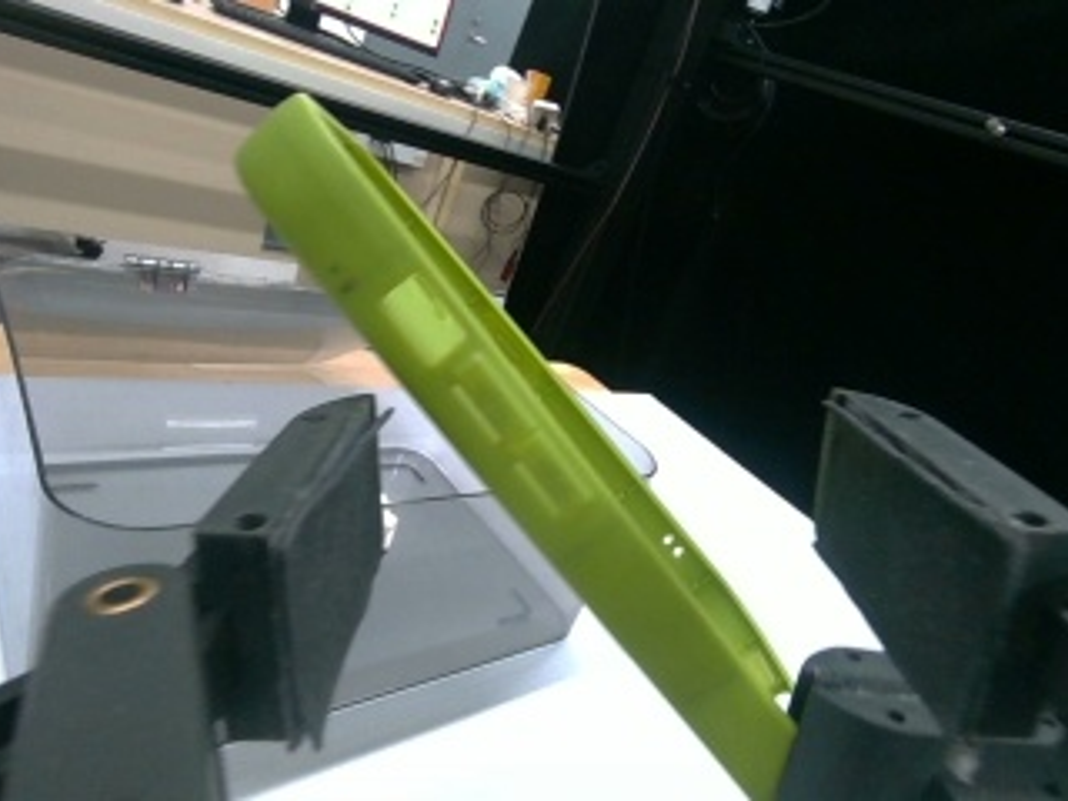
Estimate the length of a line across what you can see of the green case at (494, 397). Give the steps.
True size ≈ 11.7 cm
Opposite edges: (263, 120), (789, 750)
Size in the image = √((789 - 263)² + (750 - 120)²) = 821 px
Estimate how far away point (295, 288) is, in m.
0.351
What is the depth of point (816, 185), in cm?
134.1
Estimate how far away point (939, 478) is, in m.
0.079
